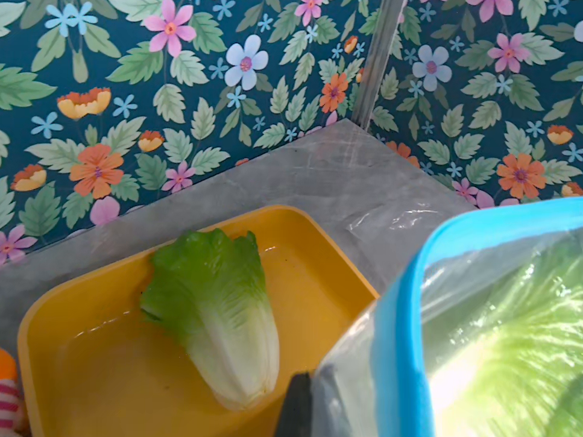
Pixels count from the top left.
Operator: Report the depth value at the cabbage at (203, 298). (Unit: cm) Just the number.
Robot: 43.1
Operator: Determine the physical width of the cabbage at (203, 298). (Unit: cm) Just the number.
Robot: 11.2
